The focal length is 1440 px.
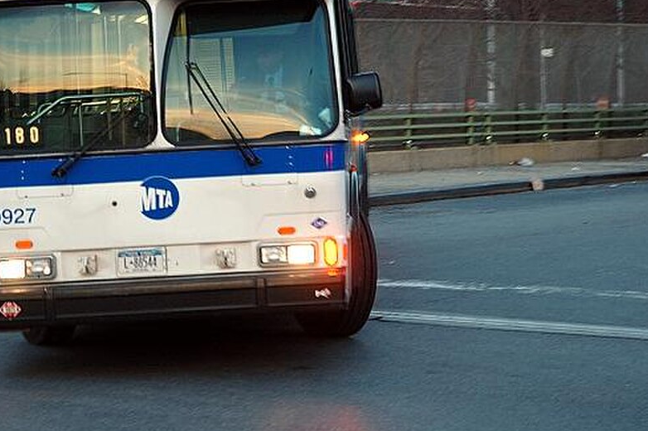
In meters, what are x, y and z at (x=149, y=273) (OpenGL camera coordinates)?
(-1.02, -0.34, -8.37)

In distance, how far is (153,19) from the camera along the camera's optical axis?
27.5 ft

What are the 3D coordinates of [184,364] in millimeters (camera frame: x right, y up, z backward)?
(-862, -919, -8885)

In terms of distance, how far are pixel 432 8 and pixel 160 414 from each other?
102 feet

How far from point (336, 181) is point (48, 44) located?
1865 mm

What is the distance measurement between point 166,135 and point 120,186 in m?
0.40

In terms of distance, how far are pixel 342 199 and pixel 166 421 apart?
1904 millimetres

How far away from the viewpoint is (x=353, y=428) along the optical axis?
707cm

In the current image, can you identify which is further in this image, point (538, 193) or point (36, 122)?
point (538, 193)

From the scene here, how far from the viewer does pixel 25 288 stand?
8309 millimetres

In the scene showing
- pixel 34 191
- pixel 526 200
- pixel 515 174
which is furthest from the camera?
pixel 515 174

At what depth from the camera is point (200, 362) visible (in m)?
8.92

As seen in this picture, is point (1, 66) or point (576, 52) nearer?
point (1, 66)

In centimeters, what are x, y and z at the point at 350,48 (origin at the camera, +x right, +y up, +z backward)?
(19, 119, -1031)

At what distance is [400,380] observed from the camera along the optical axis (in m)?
8.27

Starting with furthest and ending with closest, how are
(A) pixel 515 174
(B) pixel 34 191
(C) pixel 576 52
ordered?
1. (C) pixel 576 52
2. (A) pixel 515 174
3. (B) pixel 34 191

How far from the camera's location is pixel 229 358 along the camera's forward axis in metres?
9.05

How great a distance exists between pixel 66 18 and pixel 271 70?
1.24m

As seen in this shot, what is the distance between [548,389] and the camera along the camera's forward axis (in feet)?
26.3

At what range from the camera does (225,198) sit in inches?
331

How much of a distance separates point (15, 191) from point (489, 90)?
2315 cm

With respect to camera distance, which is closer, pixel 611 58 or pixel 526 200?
pixel 526 200

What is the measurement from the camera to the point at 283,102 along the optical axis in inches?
334
